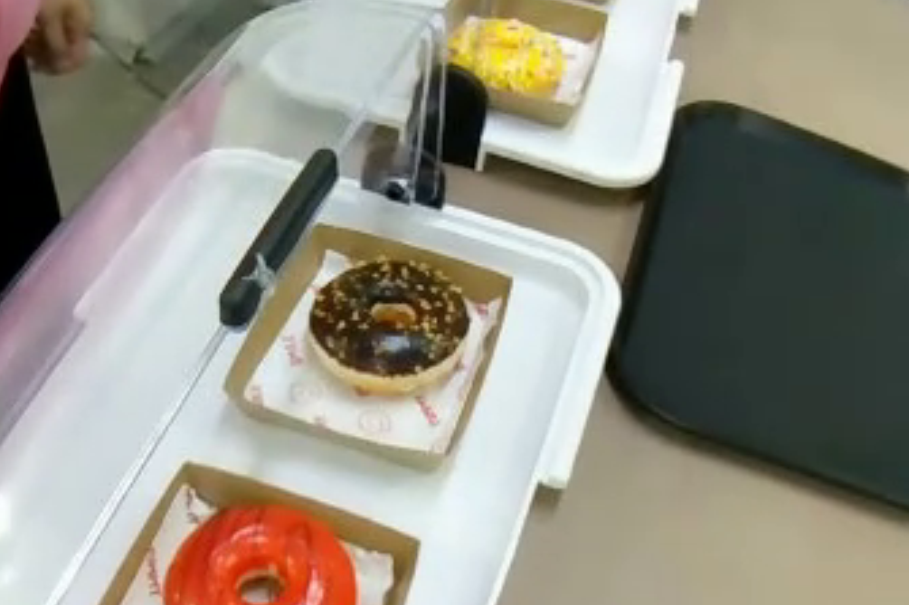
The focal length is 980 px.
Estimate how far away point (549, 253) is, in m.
0.61
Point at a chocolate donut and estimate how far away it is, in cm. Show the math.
Location: (386, 332)
Edge pixels: (310, 326), (468, 326)
Apparent size = 468 - 310 = 158 px
Actual size: about 9.1 cm
Depth = focal length * actual size / apparent size = 980 * 9.1 / 158 = 56.4 cm
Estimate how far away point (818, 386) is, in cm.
58.0
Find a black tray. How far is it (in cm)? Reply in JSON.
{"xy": [796, 324], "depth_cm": 60.9}
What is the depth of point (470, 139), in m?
0.67
